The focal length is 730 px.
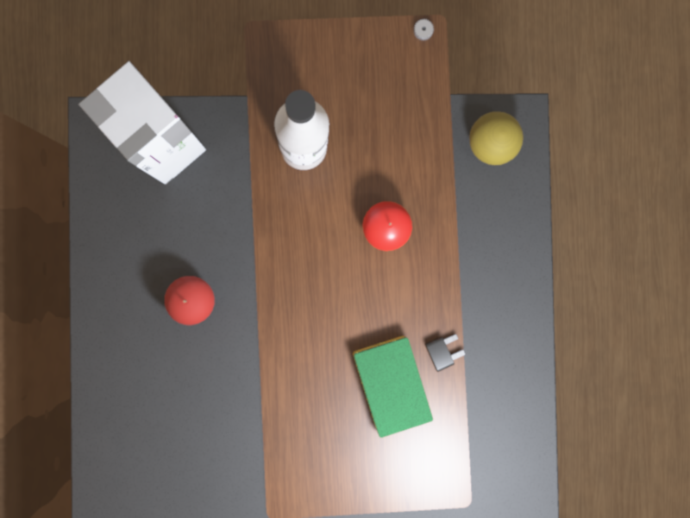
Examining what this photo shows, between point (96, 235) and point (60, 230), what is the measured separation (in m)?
0.419

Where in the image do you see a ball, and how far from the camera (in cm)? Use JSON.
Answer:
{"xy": [496, 138], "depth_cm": 89.8}

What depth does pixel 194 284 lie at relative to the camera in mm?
895

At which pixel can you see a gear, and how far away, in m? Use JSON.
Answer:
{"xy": [424, 26], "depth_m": 0.954}

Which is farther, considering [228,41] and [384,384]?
[228,41]

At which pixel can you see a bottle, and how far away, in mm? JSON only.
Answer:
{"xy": [302, 130], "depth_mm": 769}

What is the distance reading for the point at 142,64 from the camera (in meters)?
1.747

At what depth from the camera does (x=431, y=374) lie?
952mm

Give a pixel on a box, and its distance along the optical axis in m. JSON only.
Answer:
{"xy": [141, 124], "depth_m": 0.753}

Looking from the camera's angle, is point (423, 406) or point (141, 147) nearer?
point (141, 147)

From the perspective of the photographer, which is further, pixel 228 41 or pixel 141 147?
pixel 228 41

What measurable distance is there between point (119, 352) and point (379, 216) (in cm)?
37.3

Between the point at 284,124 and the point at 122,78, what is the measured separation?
17.1 cm

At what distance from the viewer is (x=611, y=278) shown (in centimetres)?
178.2

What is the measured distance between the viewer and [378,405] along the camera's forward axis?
36.23 inches

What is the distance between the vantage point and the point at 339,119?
37.60 inches

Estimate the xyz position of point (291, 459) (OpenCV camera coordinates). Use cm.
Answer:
(-6.8, 25.7, 94.2)

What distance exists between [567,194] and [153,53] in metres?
1.052

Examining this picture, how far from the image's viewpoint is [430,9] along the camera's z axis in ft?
5.838

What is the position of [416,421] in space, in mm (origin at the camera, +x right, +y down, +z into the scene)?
(89, 204, 922)

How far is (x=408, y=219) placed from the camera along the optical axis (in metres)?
0.909
